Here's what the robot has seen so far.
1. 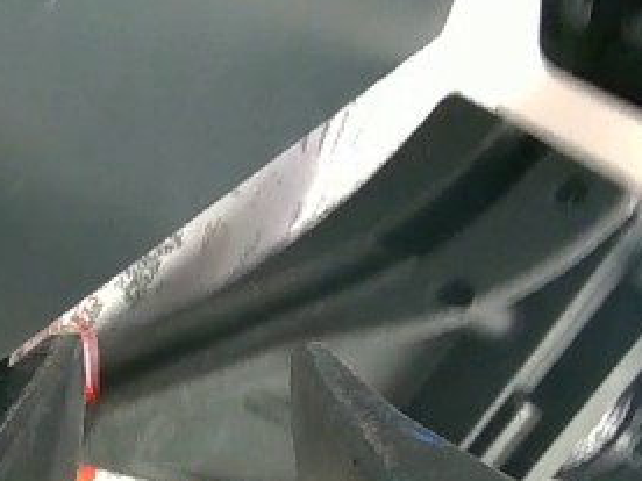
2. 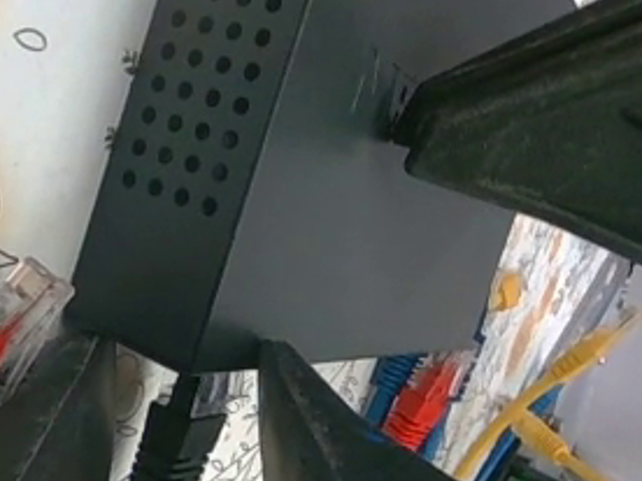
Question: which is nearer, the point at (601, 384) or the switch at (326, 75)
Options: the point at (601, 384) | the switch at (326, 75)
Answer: the switch at (326, 75)

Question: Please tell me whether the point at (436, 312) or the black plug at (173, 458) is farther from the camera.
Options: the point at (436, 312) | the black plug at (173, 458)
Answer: the point at (436, 312)

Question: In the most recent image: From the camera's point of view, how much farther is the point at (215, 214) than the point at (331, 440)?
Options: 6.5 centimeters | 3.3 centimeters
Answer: 3.3 centimeters

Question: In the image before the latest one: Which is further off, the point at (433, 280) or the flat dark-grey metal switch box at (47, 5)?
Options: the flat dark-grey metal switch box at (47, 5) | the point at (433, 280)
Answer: the point at (433, 280)

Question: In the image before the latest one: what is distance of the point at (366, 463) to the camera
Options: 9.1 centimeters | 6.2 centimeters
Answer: 9.1 centimeters

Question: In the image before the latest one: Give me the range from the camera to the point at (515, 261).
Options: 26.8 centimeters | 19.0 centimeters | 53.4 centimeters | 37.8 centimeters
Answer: 19.0 centimeters

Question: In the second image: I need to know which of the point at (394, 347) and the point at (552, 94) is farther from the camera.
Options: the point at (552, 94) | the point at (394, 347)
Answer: the point at (394, 347)

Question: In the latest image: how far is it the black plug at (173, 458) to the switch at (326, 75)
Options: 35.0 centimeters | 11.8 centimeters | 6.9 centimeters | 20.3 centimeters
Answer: 6.9 centimeters

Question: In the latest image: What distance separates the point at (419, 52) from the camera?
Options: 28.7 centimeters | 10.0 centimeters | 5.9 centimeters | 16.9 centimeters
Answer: 16.9 centimeters

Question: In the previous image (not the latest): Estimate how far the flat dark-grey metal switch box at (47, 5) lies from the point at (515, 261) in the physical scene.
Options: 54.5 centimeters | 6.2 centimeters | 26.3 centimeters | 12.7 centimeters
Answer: 12.7 centimeters

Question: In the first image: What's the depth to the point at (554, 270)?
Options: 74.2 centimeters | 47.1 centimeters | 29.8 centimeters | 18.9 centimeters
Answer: 18.9 centimeters

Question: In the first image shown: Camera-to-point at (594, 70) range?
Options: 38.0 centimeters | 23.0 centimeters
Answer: 23.0 centimeters

